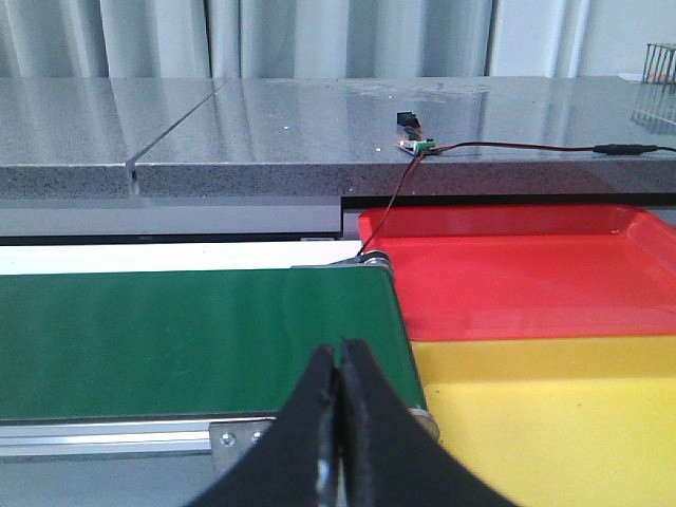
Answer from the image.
**Side of the yellow tray located at (562, 423) with respect to the end effector: left or right?**
right

**After going 4.5 inches forward, am I still short of the yellow tray located at (562, 423)? Reply YES or NO.**
YES

